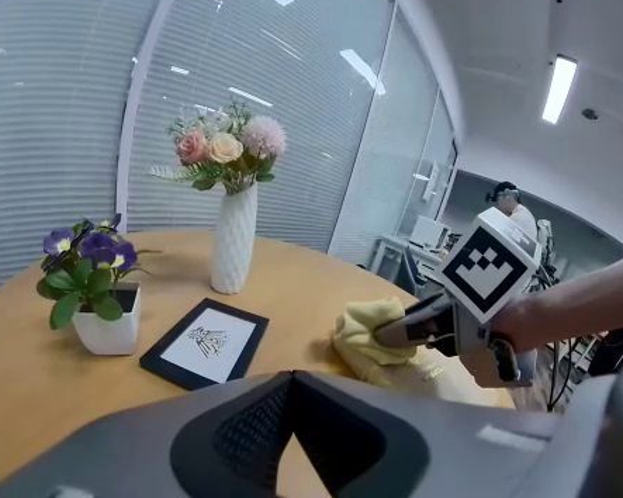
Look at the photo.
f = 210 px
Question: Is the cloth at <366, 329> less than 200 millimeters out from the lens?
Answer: no

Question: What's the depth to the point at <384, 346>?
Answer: 25.0 centimeters

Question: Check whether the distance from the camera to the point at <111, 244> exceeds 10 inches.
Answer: no

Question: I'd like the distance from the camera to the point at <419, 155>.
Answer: 195.6 centimeters

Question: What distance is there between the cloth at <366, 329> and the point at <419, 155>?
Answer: 223.5 centimeters

